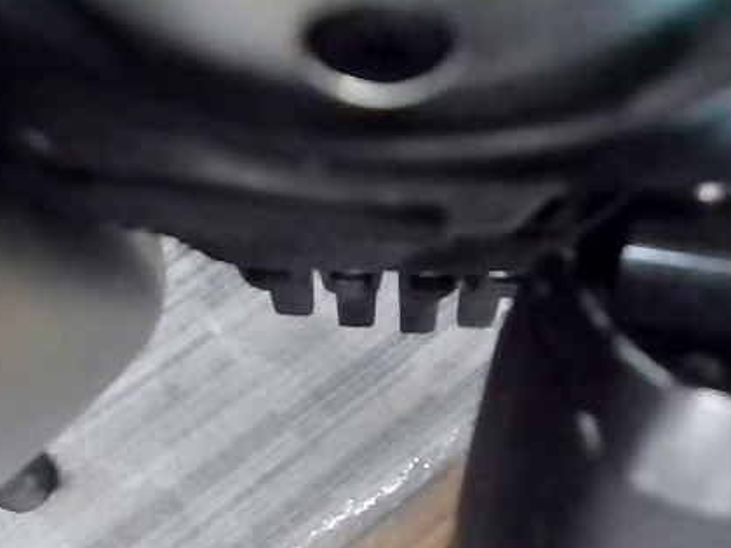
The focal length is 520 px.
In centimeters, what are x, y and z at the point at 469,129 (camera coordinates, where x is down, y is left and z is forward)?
(-1.3, -0.9, 4.8)

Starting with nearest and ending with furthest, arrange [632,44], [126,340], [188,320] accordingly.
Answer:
[632,44] < [126,340] < [188,320]

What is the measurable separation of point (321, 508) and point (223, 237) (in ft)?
2.21

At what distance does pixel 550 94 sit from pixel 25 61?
46 millimetres

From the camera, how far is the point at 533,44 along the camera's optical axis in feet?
0.14

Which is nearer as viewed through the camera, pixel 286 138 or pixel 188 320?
pixel 286 138

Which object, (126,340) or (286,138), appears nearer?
(286,138)

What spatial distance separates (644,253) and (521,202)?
0.042 ft

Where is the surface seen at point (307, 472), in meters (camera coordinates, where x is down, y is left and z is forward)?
(0.262, 0.078, 0.659)

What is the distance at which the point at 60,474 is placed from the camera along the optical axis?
61.4 cm

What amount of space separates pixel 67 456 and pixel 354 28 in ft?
2.35

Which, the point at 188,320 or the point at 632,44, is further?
the point at 188,320

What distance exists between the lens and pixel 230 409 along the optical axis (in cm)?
64.7

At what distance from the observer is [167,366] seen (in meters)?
0.64

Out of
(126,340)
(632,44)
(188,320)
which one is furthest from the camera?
(188,320)

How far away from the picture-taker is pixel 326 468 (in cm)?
66.3

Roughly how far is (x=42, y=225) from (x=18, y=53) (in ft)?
0.12

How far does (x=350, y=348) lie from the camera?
67.0 centimetres

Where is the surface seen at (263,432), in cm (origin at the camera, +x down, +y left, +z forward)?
(20.5, 13.2, 65.2)

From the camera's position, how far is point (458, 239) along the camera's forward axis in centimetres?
6.4

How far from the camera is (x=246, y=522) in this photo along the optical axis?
0.65 meters

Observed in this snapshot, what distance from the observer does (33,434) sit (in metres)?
0.09

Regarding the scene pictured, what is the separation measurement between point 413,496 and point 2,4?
67.9cm
